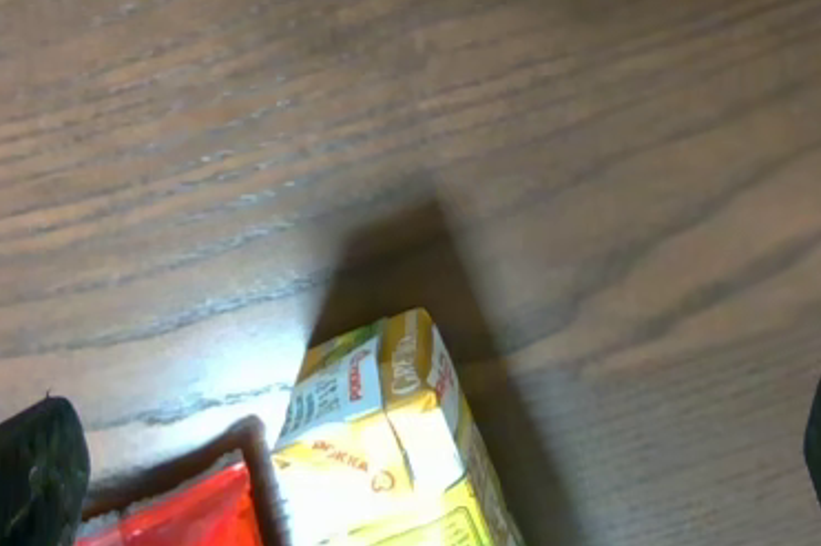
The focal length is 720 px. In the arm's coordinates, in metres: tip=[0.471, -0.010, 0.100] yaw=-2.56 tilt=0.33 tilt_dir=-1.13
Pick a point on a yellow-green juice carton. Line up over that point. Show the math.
Yellow-green juice carton: pixel (390, 436)
Where the gripper would land: (413, 276)
Error right in the picture ≈ -0.005 m
Error up in the picture ≈ -0.023 m
Picture right, in the arm's axes = (cos(yaw), sin(yaw)) = (cos(-2.56), sin(-2.56)) = (-0.836, -0.549)
Picture up, in the arm's axes = (-sin(yaw), cos(yaw)) = (0.549, -0.836)
Move = error right × picture right + error up × picture up = -0.005 × (-0.836, -0.549) + (-0.023) × (0.549, -0.836) = (-0.008, 0.022) m
Target = tip + move = (0.471, -0.010) + (-0.008, 0.022) = (0.463, 0.012) m
Length of the move = √((-0.008)² + 0.022²) = 0.023 m
Already lined up (within 0.02 m)? 0.023 ≥ 0.02, so no
